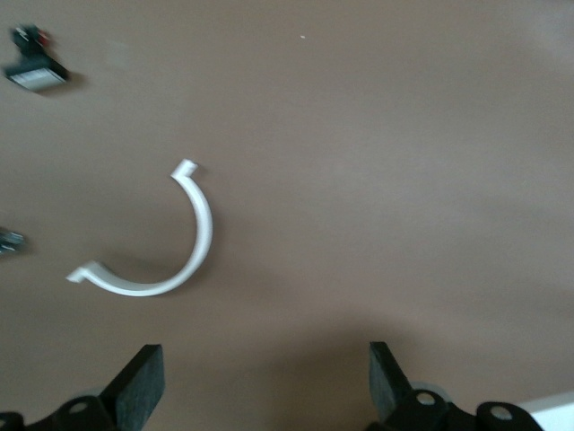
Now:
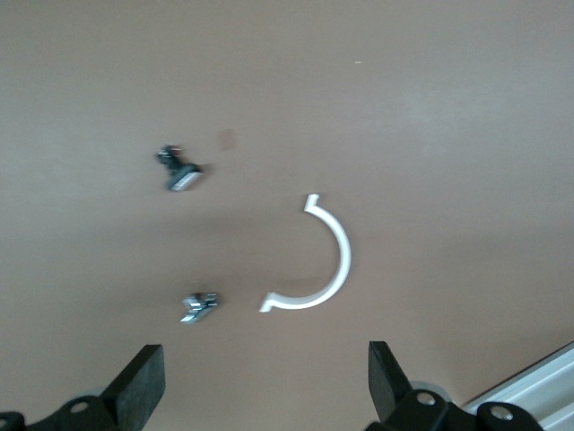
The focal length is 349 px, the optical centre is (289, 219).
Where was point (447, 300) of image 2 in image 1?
[301, 349]
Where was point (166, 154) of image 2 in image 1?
[24, 35]
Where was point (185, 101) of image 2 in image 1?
out of view
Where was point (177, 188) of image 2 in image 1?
[20, 80]
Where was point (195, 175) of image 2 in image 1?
[53, 77]
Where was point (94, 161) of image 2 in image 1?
out of view
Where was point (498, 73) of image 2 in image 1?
[442, 116]
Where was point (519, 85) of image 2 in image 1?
[459, 140]
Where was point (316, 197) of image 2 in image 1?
[192, 166]
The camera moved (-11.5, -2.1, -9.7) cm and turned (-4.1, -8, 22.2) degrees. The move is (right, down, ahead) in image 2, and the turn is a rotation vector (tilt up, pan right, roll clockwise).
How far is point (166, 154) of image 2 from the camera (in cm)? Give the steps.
In image 1: (24, 35)
Lens distortion: small
Without the rotation = (24, 35) rotated by (4.1, 8, -22.2) degrees = (38, 122)
Parallax in x = 38 - 166 = -128 px
Pixels from centre = 38 - 289 = -251 px
Depth = (focal length · move right - pixels from centre · move ahead) / parallax = (349 · (-11.5) - (-251) · (-9.7)) / (-128) = (-4013.5 - 2434.7) / (-128) = -6448.2 / (-128) = 50.4 cm
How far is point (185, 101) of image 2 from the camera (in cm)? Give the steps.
In image 1: out of view, so can't triangulate
Estimated depth ≈ 50.1 cm
